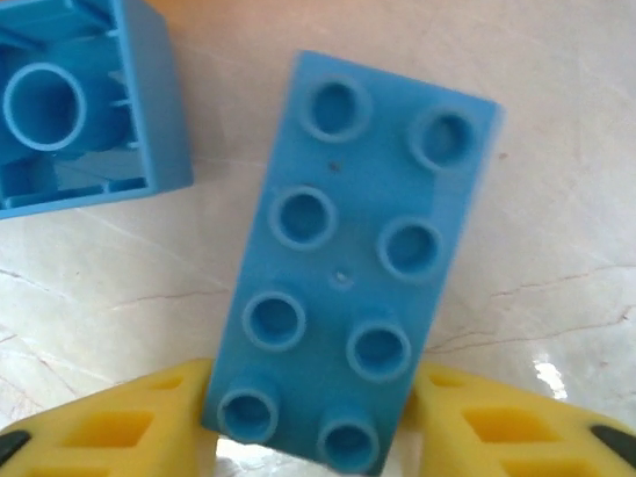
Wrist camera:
To fit around the light blue studded plastic brick at x=380, y=152, the fingers should spread 2.8 centimetres.
The true length of the light blue studded plastic brick at x=380, y=152, not its pixel size, is 5.9 centimetres.
From the viewpoint of this photo, the light blue studded plastic brick at x=380, y=152 is 6.2 centimetres away.
